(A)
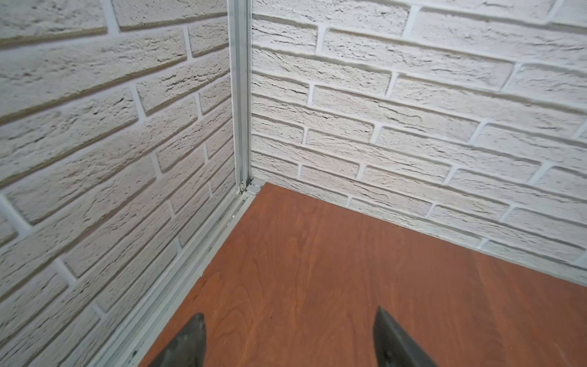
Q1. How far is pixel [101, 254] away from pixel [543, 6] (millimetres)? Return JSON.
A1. {"value_mm": 680}

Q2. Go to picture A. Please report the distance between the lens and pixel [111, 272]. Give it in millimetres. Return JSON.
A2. {"value_mm": 327}

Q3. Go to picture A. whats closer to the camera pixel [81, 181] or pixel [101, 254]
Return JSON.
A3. {"value": "pixel [81, 181]"}

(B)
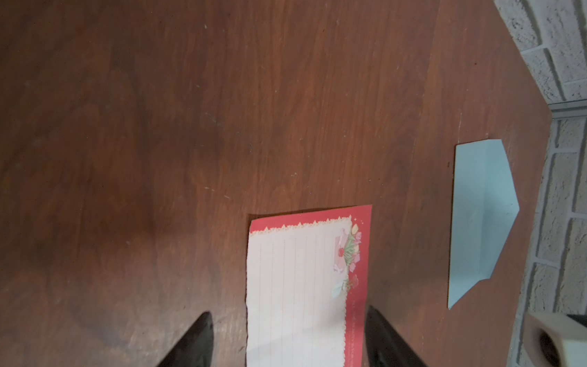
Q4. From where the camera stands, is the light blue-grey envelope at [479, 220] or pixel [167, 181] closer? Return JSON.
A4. {"value": "pixel [167, 181]"}

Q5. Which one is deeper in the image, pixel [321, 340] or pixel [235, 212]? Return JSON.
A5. {"value": "pixel [321, 340]"}

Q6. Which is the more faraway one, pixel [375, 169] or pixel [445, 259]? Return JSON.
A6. {"value": "pixel [445, 259]"}

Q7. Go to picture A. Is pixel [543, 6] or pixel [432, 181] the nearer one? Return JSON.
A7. {"value": "pixel [543, 6]"}

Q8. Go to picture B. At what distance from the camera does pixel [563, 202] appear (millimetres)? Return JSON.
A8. {"value_mm": 581}

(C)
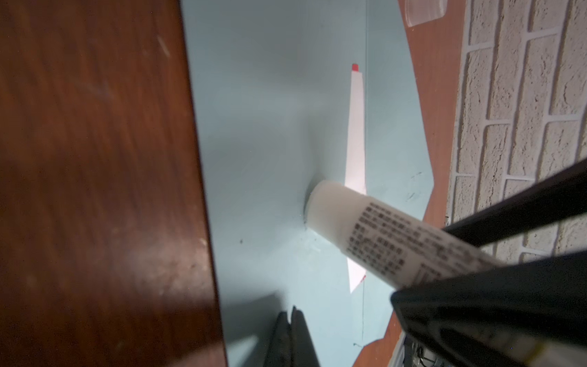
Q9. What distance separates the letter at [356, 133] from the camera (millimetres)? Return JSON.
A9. {"value_mm": 137}

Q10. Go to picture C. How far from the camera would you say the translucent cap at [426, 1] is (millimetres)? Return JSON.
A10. {"value_mm": 183}

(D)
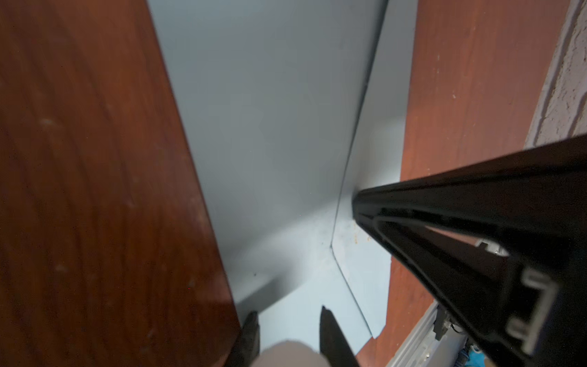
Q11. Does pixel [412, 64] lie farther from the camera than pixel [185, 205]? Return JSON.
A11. {"value": true}

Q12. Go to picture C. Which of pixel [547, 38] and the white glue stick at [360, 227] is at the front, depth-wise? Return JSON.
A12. {"value": "white glue stick at [360, 227]"}

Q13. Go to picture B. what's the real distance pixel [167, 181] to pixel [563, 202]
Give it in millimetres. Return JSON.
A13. {"value_mm": 863}

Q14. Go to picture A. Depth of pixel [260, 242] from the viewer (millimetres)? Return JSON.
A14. {"value_mm": 483}

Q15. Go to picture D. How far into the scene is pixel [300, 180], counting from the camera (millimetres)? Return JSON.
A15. {"value_mm": 93}

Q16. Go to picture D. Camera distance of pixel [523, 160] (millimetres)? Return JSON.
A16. {"value_mm": 72}

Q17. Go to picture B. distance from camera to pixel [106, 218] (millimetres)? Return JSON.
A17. {"value_mm": 105}

